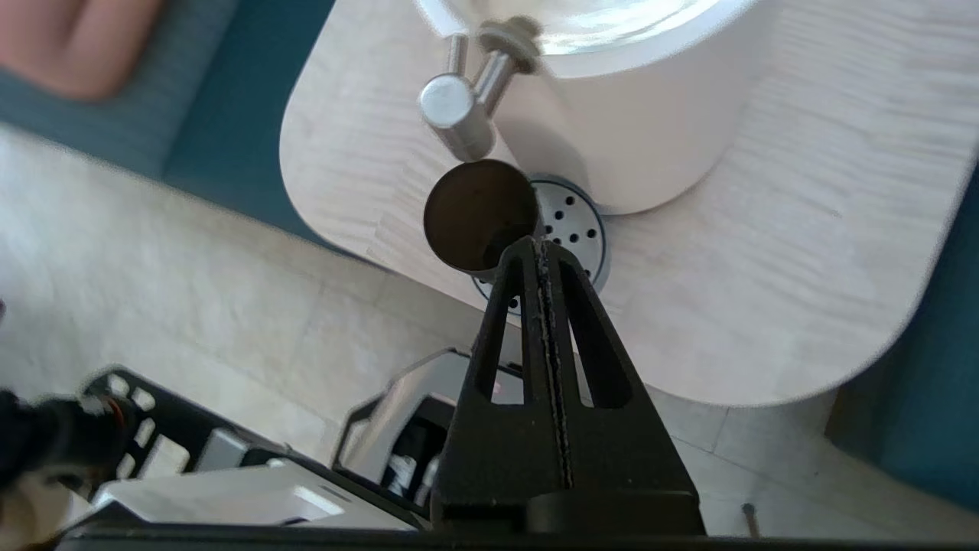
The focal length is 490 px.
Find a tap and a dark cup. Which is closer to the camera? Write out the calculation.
Tap: at (456, 102), depth ≈ 21.3 cm
Dark cup: at (480, 207), depth ≈ 32.2 cm
Depths: 21.3 < 32.2
Closer: tap
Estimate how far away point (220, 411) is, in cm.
149.3
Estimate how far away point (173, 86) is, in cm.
101.8
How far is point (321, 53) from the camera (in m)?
0.589
